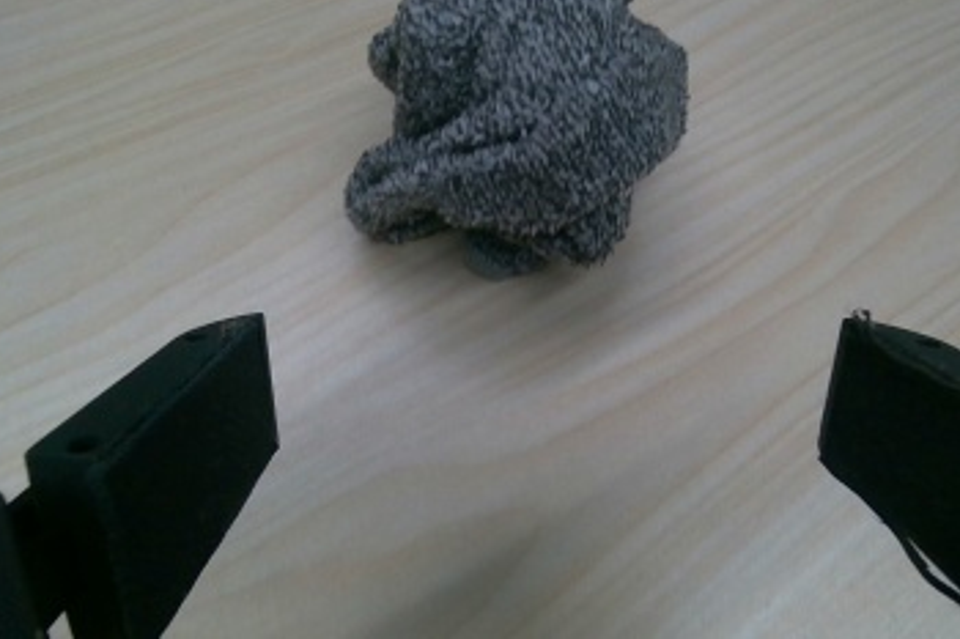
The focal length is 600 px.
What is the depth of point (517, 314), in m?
0.170
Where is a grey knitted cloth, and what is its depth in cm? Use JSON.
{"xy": [536, 83], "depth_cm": 12.5}
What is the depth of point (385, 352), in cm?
16.2
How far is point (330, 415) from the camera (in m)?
0.153
